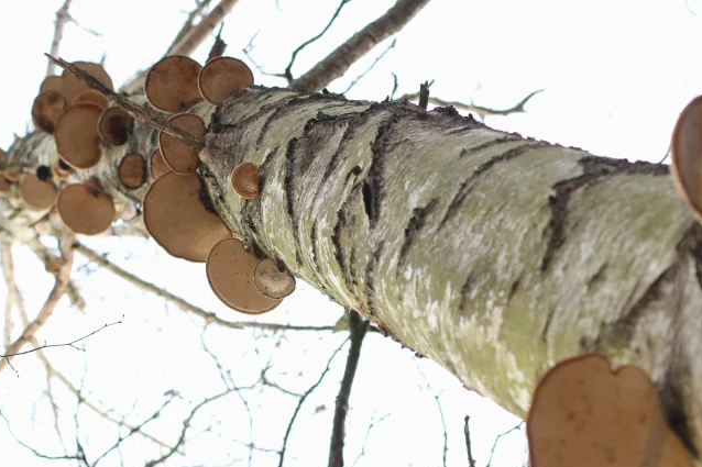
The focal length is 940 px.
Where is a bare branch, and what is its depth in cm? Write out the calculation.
Position in the image: (184, 302)
Opposite edges: (74, 247), (333, 329)
Size in the image = √((333 − 74)² + (329 − 247)²) = 272 px
Actual size ≈ 74.3 cm
Depth = focal length × actual size ÷ size in the image = 940 × 74.3 ÷ 272 = 256.8 cm
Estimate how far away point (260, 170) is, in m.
1.117
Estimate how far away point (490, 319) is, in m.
0.750
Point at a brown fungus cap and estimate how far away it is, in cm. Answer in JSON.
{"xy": [610, 455], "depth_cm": 64.3}
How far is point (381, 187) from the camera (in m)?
0.907
